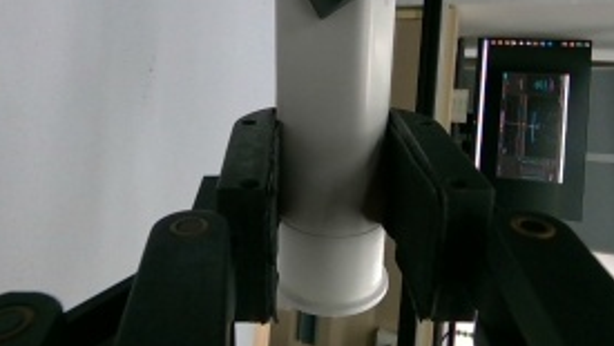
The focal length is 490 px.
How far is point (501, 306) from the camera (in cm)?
6.7
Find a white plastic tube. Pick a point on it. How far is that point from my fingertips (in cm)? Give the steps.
Where the fingertips would meet: pixel (330, 146), depth ≈ 11.2 cm
White plastic tube: pixel (333, 50), depth ≈ 8.2 cm
Forward = object depth - fingertip depth = 8.2 - 11.2 = -3.0 cm
Right of the fingertips ≈ -0.2 cm
Down from the fingertips ≈ -1.8 cm
Distance = √(forward² + right² + down²) = √((-3.0)² + (-0.2)² + (-1.8)²) = 3.5 cm
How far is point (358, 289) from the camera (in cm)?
9.4
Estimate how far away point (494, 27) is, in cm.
158.3
